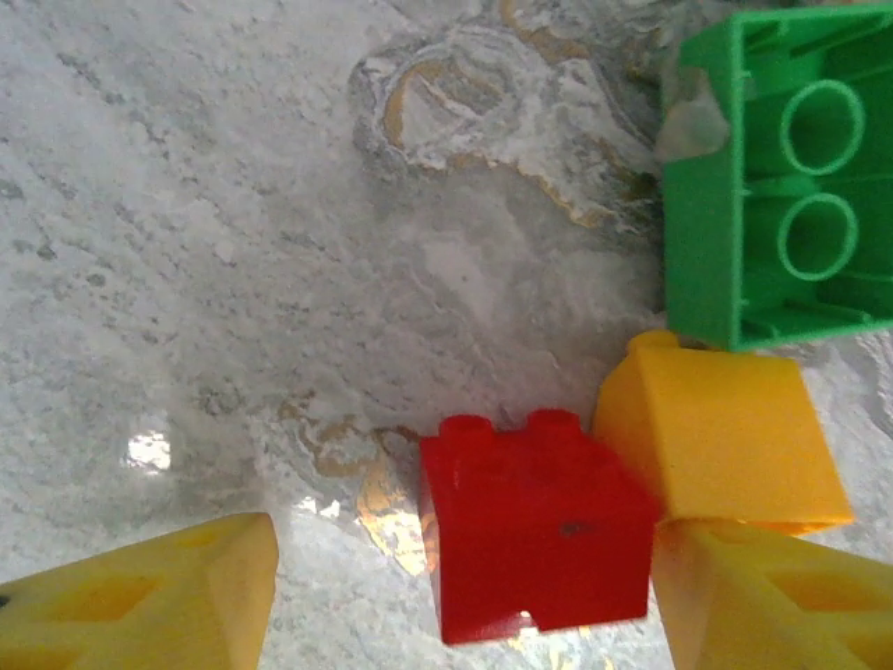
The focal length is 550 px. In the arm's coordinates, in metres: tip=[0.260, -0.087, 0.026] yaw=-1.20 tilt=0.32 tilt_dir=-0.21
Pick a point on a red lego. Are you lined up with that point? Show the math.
Red lego: at (537, 524)
Going straight down, the gripper lands at: (461, 541)
Offset right in the image: about 0.008 m
Offset up in the image: about 0.012 m
Image right, in the arm's axes = (cos(yaw), sin(yaw)) = (cos(-1.20), sin(-1.20)) = (0.362, -0.932)
Image up, in the arm's axes = (-sin(yaw), cos(yaw)) = (0.932, 0.362)
Move = offset right * image right + offset up * image up = 0.008 * (0.362, -0.932) + 0.012 * (0.932, 0.362) = (0.014, -0.003) m
New position = tip + move = (0.260, -0.087) + (0.014, -0.003) = (0.274, -0.090) m
Distance to move = sqrt(0.014^2 + (-0.003)^2) = 0.014 m
Lined up (within 0.02 m)? 0.014 < 0.02, so yes
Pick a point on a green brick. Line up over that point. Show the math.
Green brick: at (779, 219)
Going straight down, the gripper lands at: (461, 541)
Offset right in the image: about 0.048 m
Offset up in the image: about 0.053 m
Image right, in the arm's axes = (cos(yaw), sin(yaw)) = (cos(-1.20), sin(-1.20)) = (0.362, -0.932)
Image up, in the arm's axes = (-sin(yaw), cos(yaw)) = (0.932, 0.362)
Move = offset right * image right + offset up * image up = 0.048 * (0.362, -0.932) + 0.053 * (0.932, 0.362) = (0.067, -0.026) m
New position = tip + move = (0.260, -0.087) + (0.067, -0.026) = (0.327, -0.113) m
Distance to move = sqrt(0.067^2 + (-0.026)^2) = 0.072 m
Lined up before the move (within 0.02 m)? 0.072 >= 0.02, so no
